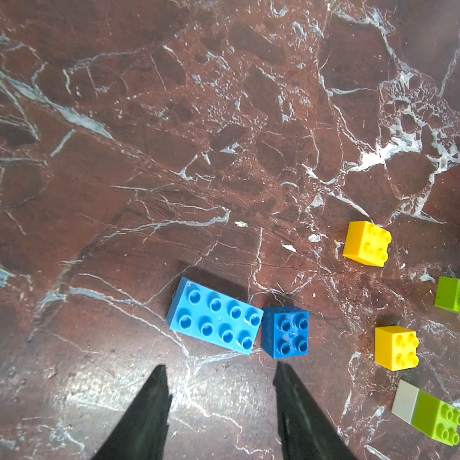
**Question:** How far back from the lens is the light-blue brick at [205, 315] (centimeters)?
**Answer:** 17.6

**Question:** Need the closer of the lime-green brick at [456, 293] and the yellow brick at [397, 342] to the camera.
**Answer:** yellow brick

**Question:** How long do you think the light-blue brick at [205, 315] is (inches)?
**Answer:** 2.6

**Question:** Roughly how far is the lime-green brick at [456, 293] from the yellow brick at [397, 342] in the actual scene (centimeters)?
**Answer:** 10.2

